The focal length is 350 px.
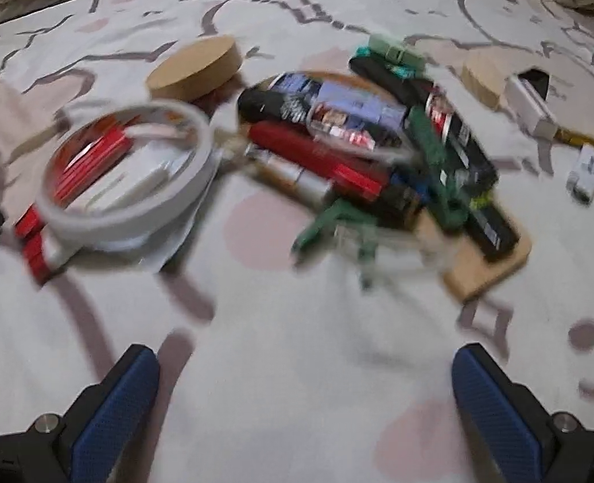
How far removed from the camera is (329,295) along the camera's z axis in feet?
0.424

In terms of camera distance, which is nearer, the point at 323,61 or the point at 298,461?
the point at 298,461

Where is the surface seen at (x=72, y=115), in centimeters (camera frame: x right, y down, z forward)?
(-16.3, -9.1, 20.6)

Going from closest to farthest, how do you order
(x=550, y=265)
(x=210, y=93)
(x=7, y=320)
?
(x=7, y=320), (x=550, y=265), (x=210, y=93)

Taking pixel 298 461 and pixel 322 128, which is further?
pixel 322 128

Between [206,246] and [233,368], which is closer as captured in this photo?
[233,368]

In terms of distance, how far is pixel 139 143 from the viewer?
0.167 m

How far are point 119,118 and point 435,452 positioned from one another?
21.2 centimetres

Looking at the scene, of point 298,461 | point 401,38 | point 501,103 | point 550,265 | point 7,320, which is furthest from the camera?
point 401,38

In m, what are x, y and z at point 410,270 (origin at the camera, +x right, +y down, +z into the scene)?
(0.045, 0.011, 0.136)

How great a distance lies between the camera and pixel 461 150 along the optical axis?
0.160 m

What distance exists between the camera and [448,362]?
0.112 metres

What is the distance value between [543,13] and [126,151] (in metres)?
0.795

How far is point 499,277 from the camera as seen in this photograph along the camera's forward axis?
0.130 m

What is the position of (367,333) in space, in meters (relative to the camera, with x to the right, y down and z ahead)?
(0.025, 0.033, 0.120)

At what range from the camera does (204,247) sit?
0.142 m

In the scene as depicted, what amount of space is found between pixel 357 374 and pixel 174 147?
5.15 inches

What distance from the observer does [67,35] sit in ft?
1.013

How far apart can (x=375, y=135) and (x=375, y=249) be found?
0.192 ft

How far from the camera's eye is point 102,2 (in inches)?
14.50

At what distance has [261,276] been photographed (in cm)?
13.4

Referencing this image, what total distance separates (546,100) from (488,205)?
22.8 centimetres

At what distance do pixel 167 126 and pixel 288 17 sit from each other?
0.215 metres
